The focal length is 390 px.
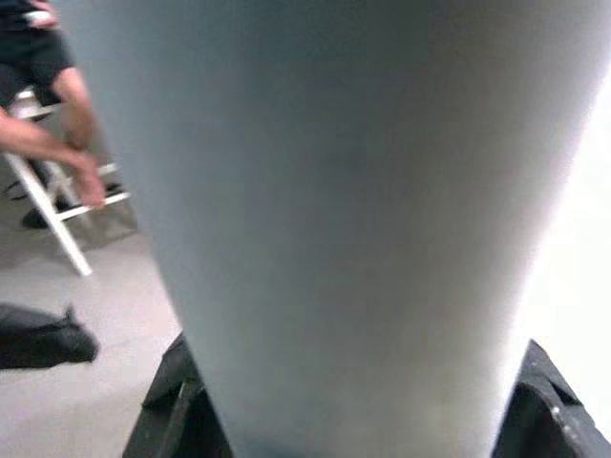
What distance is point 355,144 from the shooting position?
38mm

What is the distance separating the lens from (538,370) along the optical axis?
0.063m

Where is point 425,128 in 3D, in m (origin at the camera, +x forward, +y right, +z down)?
(0.037, 0.012, -0.010)

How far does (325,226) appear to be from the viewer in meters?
0.042

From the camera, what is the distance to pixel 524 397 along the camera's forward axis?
0.062 m

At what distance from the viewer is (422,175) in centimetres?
3.9

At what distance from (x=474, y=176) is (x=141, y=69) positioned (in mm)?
36

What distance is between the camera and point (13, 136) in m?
0.982

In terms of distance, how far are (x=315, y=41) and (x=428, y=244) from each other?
2.4cm

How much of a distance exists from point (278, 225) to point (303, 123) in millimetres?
11

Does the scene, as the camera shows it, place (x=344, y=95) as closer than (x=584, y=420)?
Yes

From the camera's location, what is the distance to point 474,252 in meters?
0.044

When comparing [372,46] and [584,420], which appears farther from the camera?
[584,420]

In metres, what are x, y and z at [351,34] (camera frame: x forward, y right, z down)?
(0.034, 0.004, -0.017)

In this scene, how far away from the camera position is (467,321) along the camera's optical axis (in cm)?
5.0

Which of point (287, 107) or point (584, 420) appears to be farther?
point (584, 420)

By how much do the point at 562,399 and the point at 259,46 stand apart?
0.224ft

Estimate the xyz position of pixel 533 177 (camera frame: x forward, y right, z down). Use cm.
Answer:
(4.2, 2.6, -0.5)

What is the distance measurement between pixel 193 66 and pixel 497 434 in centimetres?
7.4

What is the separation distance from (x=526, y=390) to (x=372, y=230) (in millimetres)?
43

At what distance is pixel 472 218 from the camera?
0.138 ft
